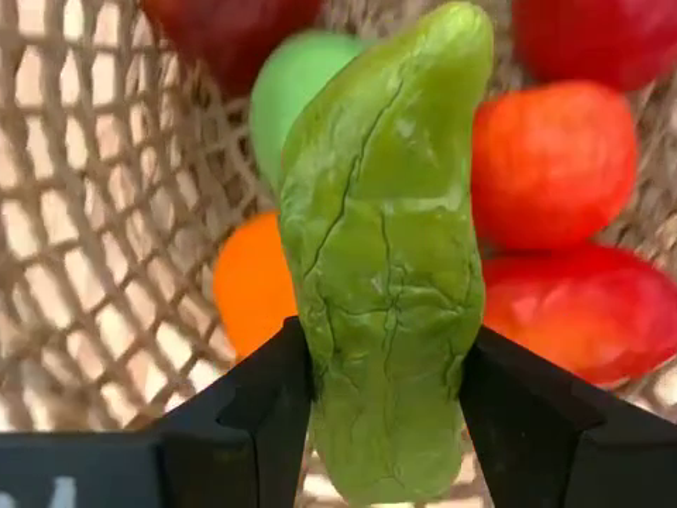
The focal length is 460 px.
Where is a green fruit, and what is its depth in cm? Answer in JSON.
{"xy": [374, 191], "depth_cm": 7.8}
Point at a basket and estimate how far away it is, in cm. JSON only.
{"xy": [81, 188], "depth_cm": 19.9}
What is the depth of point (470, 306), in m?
0.087
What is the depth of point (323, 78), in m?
0.170
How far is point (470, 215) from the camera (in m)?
0.084
